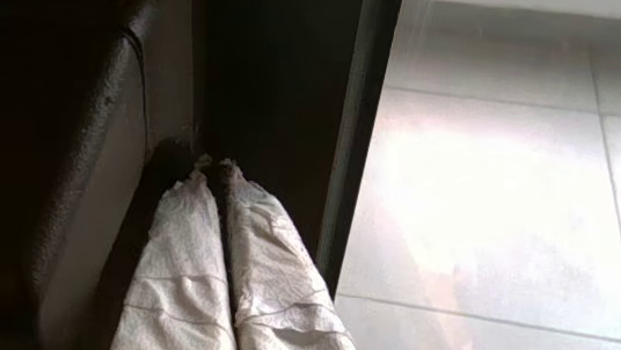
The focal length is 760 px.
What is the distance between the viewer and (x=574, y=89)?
1.825 m

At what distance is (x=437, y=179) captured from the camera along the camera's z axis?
1611 millimetres

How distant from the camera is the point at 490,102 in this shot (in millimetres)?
1775

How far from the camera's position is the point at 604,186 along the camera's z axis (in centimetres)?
164.5

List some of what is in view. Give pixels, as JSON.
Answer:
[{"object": "raised dark handle", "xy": [38, 198]}]

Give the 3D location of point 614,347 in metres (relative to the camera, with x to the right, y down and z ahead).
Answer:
(0.507, 0.298, 1.396)

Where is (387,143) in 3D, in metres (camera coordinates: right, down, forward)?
(0.149, -0.064, 1.658)

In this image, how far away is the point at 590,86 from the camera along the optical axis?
1835mm

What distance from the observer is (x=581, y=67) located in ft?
6.145

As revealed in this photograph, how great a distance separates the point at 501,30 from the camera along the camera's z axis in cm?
193.5

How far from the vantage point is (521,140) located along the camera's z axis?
5.593ft
